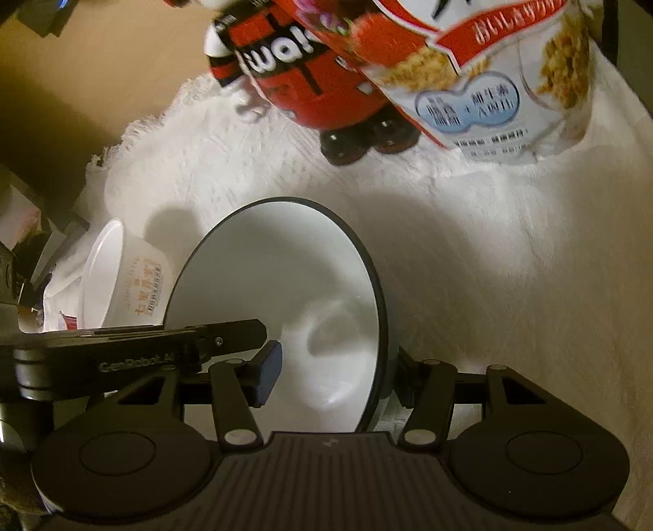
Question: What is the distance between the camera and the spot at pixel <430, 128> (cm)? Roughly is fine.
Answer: approx. 16 cm

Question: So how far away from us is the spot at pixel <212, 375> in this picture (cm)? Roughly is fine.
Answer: approx. 9 cm

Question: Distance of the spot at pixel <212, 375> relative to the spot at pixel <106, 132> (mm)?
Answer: approx. 440 mm

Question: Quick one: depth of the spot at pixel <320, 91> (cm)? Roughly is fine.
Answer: approx. 16 cm

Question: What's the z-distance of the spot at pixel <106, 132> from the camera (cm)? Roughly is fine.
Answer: approx. 31 cm

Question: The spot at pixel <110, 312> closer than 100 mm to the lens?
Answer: no

